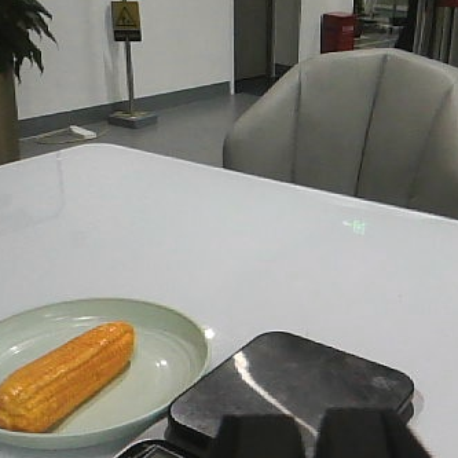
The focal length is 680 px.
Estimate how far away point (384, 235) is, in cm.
86.5
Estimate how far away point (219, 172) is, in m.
1.08
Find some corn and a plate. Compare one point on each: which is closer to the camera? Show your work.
Corn: pixel (43, 392), depth ≈ 46.6 cm
Plate: pixel (171, 351), depth ≈ 57.4 cm
Compare the depths: 46.6 < 57.4
Answer: corn
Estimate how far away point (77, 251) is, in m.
0.78
